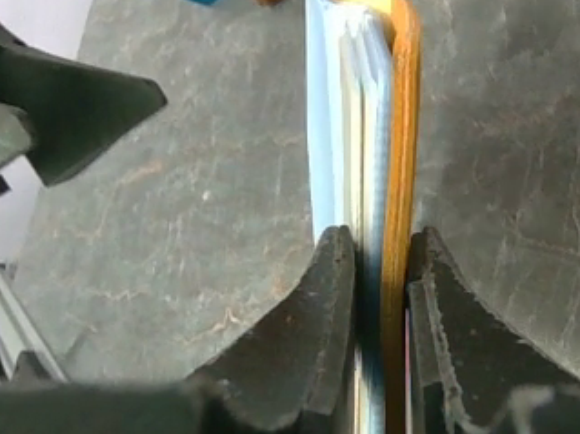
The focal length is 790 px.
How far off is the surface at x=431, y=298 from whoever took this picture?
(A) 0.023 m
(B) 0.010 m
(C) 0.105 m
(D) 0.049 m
C
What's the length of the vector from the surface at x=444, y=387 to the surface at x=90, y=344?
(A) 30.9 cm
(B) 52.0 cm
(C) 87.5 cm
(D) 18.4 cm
B
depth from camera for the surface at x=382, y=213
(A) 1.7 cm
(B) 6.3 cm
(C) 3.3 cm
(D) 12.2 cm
D
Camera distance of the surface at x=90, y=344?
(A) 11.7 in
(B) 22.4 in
B
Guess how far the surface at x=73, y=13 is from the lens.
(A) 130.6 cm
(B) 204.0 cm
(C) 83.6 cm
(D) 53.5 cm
C
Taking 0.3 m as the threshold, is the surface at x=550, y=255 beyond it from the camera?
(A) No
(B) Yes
A
